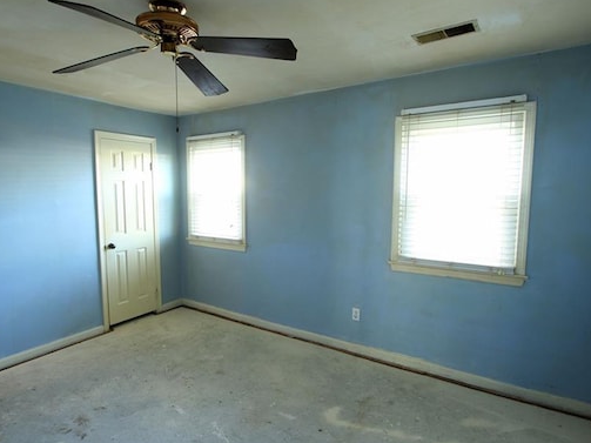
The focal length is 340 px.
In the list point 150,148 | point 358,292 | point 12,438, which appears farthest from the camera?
point 150,148

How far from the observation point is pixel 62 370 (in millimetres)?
2781

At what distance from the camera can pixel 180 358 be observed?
305cm

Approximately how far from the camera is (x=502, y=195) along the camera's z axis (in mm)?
2567

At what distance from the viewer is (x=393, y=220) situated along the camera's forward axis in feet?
9.77

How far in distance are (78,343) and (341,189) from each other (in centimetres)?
298

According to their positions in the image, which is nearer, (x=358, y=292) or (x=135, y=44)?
(x=135, y=44)

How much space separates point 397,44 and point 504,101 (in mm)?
907

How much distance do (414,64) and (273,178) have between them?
1.65 meters

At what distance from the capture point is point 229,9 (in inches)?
66.1

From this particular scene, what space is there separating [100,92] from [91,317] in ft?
7.42

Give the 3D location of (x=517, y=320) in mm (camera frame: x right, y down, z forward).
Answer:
(1589, 709, 2624)

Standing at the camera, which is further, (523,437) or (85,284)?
(85,284)

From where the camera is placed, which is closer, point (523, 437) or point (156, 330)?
point (523, 437)

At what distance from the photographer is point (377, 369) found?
9.79 feet

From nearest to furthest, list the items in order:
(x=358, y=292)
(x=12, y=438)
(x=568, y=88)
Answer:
(x=12, y=438)
(x=568, y=88)
(x=358, y=292)

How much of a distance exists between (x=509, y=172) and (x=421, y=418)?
5.89ft

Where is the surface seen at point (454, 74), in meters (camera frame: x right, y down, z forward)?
(1.19, -1.11, 2.68)

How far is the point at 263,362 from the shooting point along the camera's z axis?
305 centimetres

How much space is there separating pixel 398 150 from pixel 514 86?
2.81ft

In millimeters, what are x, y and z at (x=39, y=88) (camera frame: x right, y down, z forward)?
(-2288, -1185, 2879)

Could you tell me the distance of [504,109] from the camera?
98.7 inches

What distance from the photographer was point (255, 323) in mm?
3845
